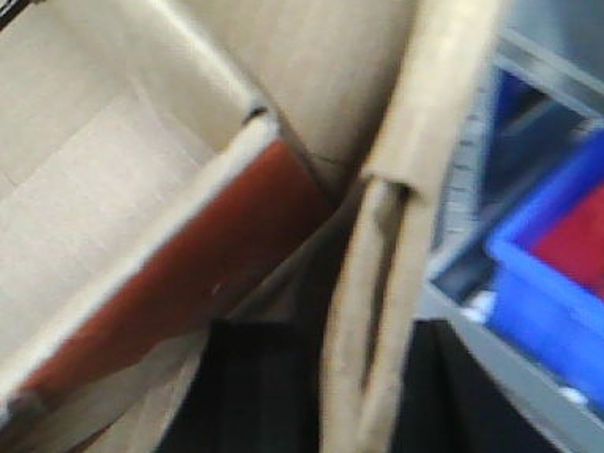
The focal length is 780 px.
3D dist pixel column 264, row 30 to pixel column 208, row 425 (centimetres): 19.5
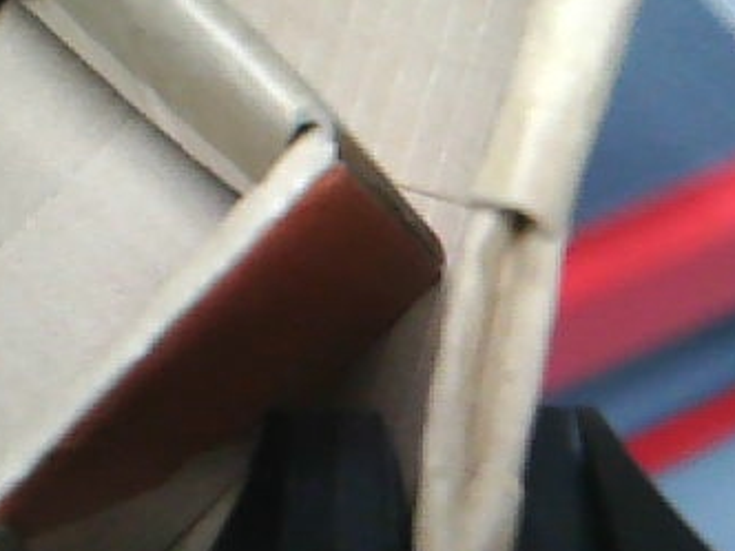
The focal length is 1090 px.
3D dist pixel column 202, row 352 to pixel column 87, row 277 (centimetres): 15.9
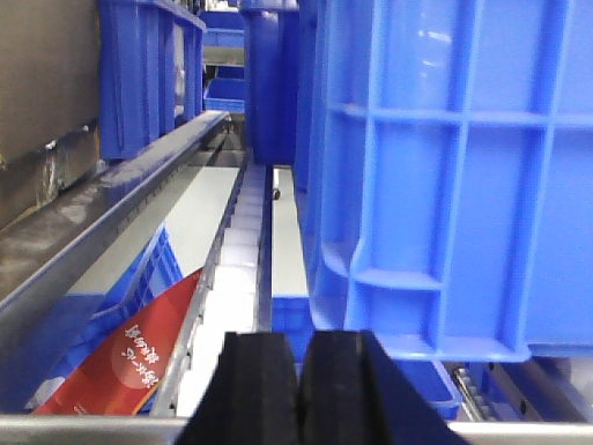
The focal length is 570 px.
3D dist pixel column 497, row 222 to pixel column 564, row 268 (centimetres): 3.7
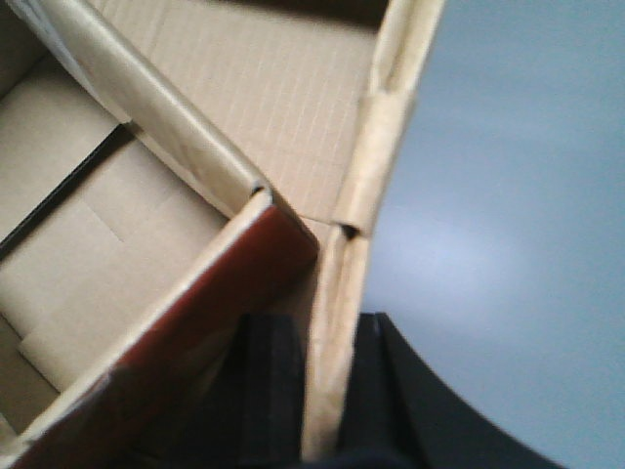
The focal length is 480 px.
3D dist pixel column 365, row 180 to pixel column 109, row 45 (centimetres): 9.9
